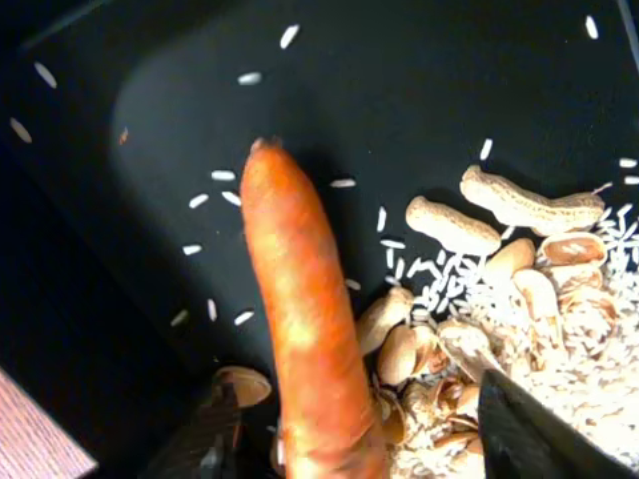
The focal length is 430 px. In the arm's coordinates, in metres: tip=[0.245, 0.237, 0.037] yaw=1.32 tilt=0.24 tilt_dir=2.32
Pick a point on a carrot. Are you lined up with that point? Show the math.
Carrot: pixel (301, 281)
Going straight down, the gripper lands at: (348, 349)
Gap right in the image ≈ -0.012 m
Gap up in the image ≈ 0.020 m
Image right, in the arm's axes = (cos(yaw), sin(yaw)) = (cos(1.32), sin(1.32)) = (0.248, 0.969)
Image up, in the arm's axes = (-sin(yaw), cos(yaw)) = (-0.969, 0.248)
Move = gap right × image right + gap up × image up = -0.012 × (0.248, 0.969) + 0.020 × (-0.969, 0.248) = (-0.022, -0.007) m
Target = tip + move = (0.245, 0.237) + (-0.022, -0.007) = (0.223, 0.230) m
Distance to move = √((-0.022)² + (-0.007)²) = 0.023 m
Lined up (within 0.02 m)? 0.023 ≥ 0.02, so no
